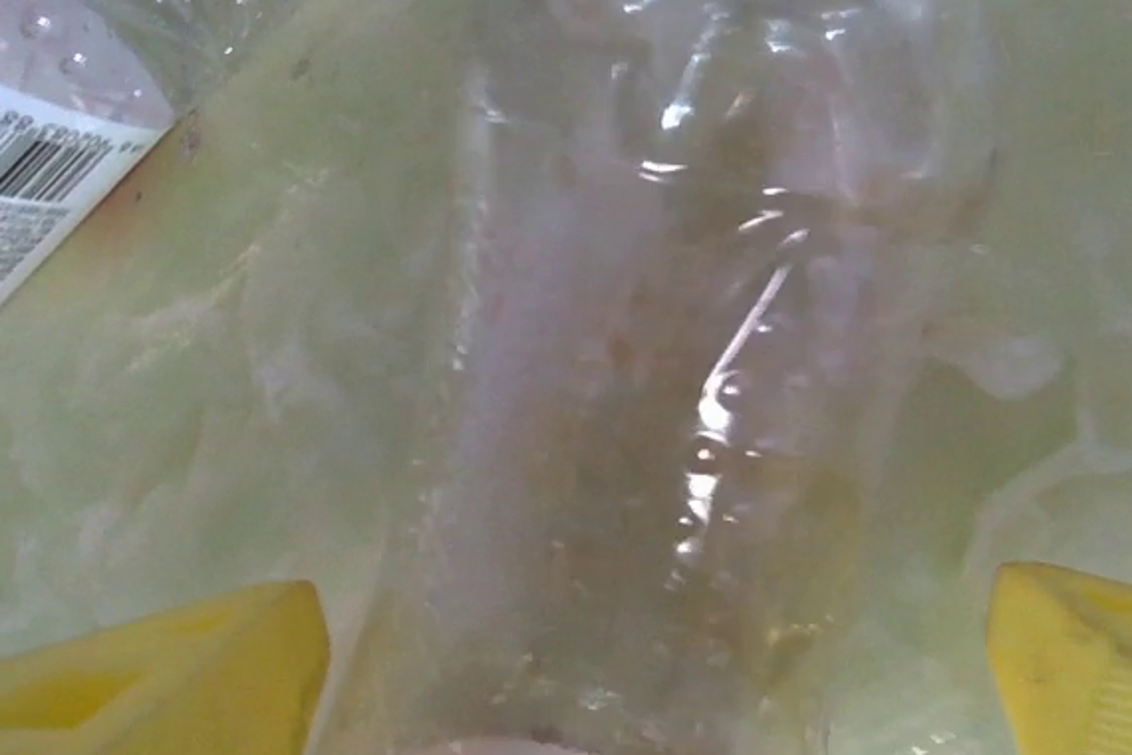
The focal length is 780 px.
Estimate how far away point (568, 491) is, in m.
0.126
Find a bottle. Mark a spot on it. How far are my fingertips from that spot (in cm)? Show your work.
Where the fingertips would meet: pixel (655, 610), depth ≈ 9.3 cm
Bottle: pixel (725, 175), depth ≈ 12.4 cm
Ahead = object depth - fingertip depth = 12.4 - 9.3 = 3.1 cm
Right of the fingertips ≈ 1.2 cm
Down from the fingertips ≈ -5.7 cm
Straight-line distance = sqrt(ahead^2 + right^2 + down^2) = sqrt(3.1^2 + 1.2^2 + (-5.7)^2) = 6.6 cm
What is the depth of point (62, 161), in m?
0.118
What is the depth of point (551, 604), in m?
0.125
